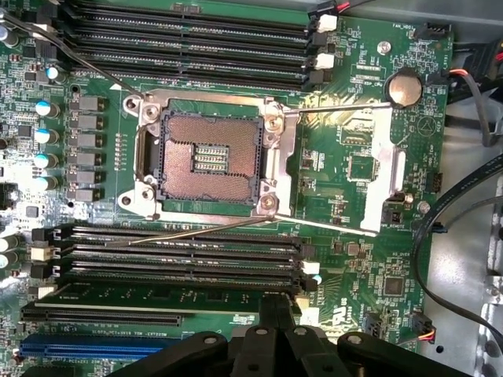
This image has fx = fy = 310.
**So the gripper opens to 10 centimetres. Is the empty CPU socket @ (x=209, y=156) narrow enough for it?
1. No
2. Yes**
2. Yes

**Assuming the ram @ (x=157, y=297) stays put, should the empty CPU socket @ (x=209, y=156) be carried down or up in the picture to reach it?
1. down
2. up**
1. down

